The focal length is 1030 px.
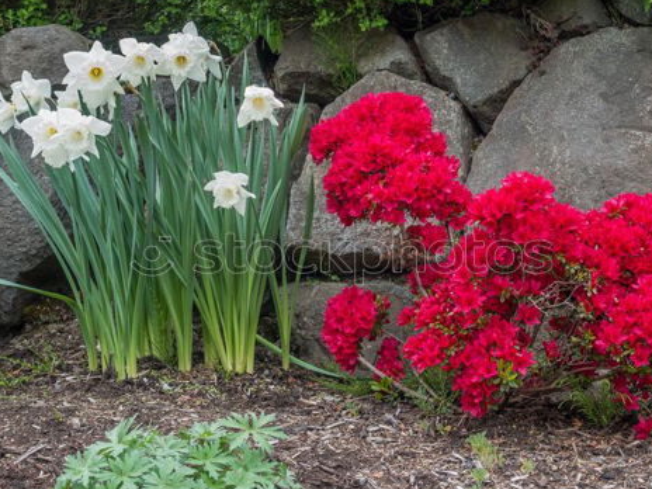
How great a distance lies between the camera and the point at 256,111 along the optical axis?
11.8 feet

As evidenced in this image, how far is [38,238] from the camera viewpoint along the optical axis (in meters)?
4.49

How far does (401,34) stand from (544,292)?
193 centimetres

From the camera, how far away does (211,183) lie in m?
3.46

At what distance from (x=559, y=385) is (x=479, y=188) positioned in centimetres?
118

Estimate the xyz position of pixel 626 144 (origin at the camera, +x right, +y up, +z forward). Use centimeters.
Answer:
(120, 40, 410)

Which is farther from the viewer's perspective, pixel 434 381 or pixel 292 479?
pixel 434 381

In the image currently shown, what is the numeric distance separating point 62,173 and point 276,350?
3.52 feet

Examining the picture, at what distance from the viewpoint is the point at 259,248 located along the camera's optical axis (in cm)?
389

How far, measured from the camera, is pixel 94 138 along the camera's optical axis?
363 cm

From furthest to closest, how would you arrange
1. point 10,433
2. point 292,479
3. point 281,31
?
point 281,31 > point 10,433 > point 292,479

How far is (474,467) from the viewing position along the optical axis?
3049 millimetres

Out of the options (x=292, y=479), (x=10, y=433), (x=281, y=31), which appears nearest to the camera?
(x=292, y=479)

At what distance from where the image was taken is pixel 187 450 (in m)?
2.27

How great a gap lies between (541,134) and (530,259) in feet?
3.98

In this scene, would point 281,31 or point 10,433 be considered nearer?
point 10,433

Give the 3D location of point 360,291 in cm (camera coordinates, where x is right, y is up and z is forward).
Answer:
(12, -17, 371)

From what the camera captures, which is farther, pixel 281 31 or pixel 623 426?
pixel 281 31

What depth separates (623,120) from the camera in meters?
4.18

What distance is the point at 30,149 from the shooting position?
4.61 m

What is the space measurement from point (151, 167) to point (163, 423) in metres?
1.01

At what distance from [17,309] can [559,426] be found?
2.50 m

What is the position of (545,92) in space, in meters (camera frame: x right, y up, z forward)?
(0.95, 0.66, 4.41)
